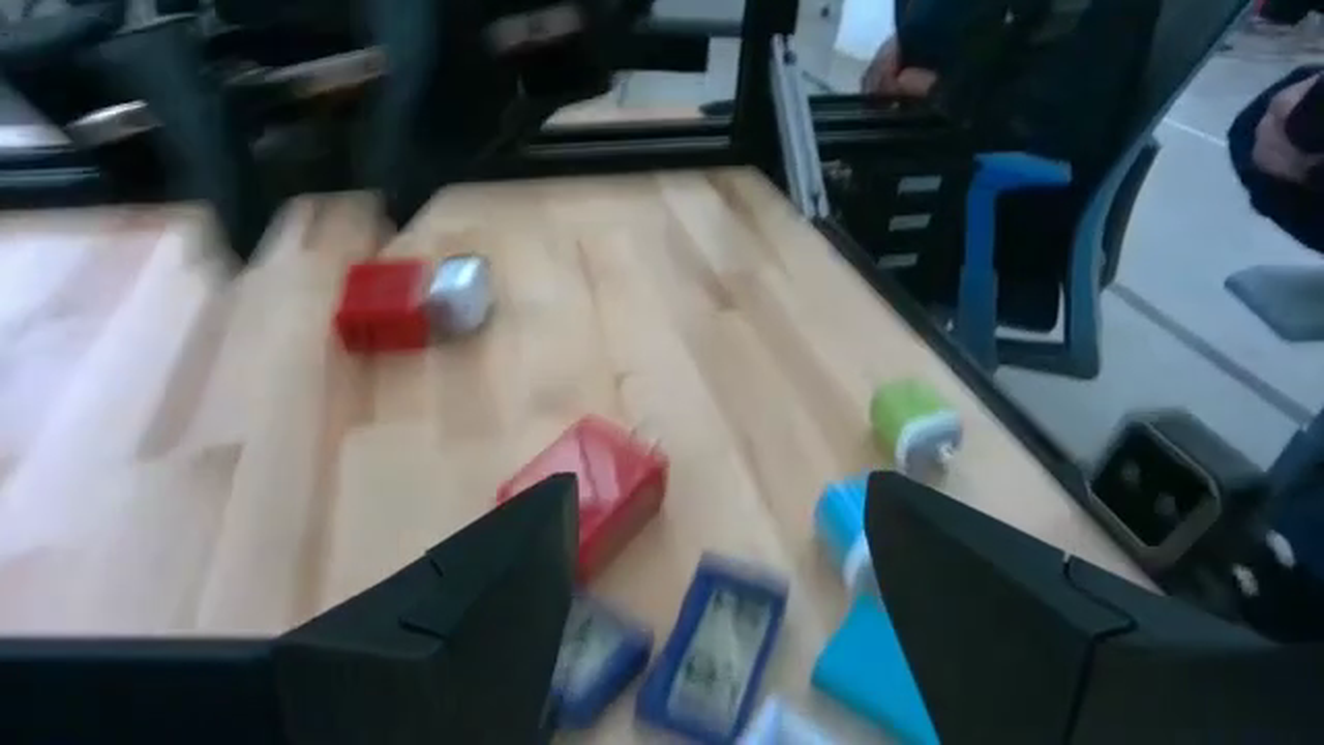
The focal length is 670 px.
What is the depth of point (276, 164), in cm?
22.6
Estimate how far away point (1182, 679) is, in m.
0.050
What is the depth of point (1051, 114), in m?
0.830
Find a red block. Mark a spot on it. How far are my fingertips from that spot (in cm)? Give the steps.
Where the fingertips would meet: pixel (730, 496), depth ~ 11.0 cm
Red block: pixel (617, 464), depth ~ 26.9 cm
Forward = object depth - fingertip depth = 26.9 - 11.0 = 15.9 cm
Right of the fingertips ~ -3.0 cm
Down from the fingertips ~ 1.5 cm
Total distance = sqrt(forward**2 + right**2 + down**2) = sqrt(15.9**2 + (-3.0)**2 + 1.5**2) = 16.2 cm
